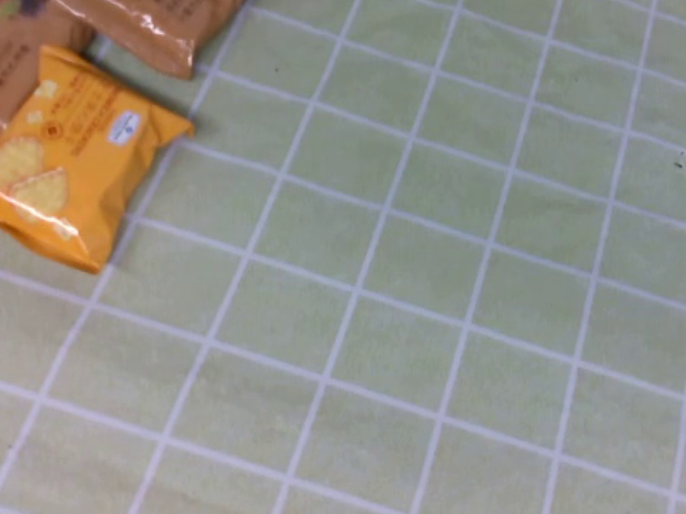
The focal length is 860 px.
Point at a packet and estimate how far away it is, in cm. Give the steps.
Position in the image: (73, 157)
Edge pixels: (25, 246), (120, 84)
Size in pixels = √((120 − 25)² + (246 − 84)²) = 188 px
Actual size ≈ 7.6 cm
Depth = focal length × actual size / size in pixels = 860 × 7.6 / 188 = 34.8 cm
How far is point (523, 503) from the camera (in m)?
0.34
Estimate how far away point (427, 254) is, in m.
0.38
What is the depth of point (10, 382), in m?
0.33
